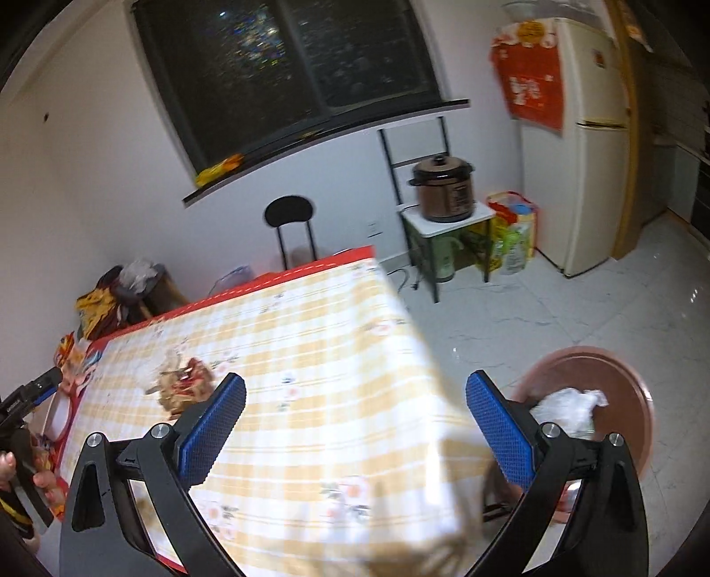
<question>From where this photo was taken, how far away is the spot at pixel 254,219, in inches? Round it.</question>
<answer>~52 in</answer>
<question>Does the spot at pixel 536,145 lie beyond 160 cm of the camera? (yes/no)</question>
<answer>no</answer>
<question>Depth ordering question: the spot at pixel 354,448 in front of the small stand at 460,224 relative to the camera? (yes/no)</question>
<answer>yes</answer>
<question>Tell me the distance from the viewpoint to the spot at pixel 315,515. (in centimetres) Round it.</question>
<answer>~23 cm</answer>
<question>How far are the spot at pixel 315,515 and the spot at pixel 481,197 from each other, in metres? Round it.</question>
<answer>~1.71 m</answer>
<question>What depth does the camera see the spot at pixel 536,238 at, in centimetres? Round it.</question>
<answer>~136 cm</answer>
